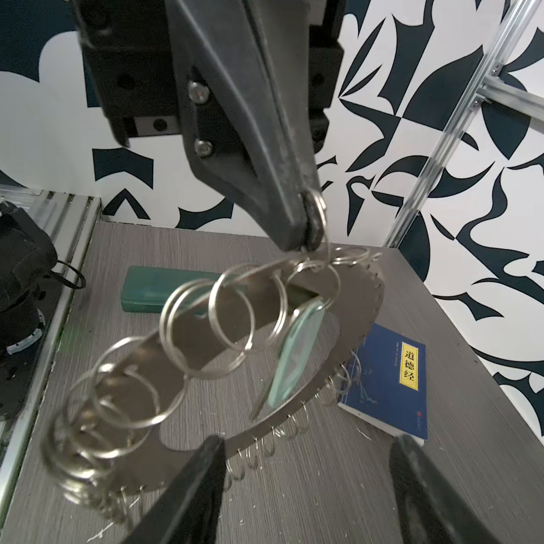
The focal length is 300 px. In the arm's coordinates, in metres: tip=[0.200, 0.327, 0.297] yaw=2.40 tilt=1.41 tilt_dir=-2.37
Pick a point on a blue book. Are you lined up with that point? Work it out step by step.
Blue book: pixel (386, 399)
Where the gripper would land if lowered straight down: below the picture
Offset right in the picture ~ 0.211 m
Offset up in the picture ~ 0.219 m
Picture right, in the arm's axes = (cos(yaw), sin(yaw)) = (cos(2.40), sin(2.40)) = (-0.737, 0.675)
Picture up, in the arm's axes = (-sin(yaw), cos(yaw)) = (-0.675, -0.737)
Move = offset right * picture right + offset up * picture up = 0.211 * (-0.737, 0.675) + 0.219 * (-0.675, -0.737) = (-0.303, -0.019) m
Target = tip + move = (0.200, 0.327) + (-0.303, -0.019) = (-0.103, 0.308) m
Distance to move = sqrt((-0.303)**2 + (-0.019)**2) = 0.304 m
Lined up (within 0.02 m)? 0.304 >= 0.02, so no
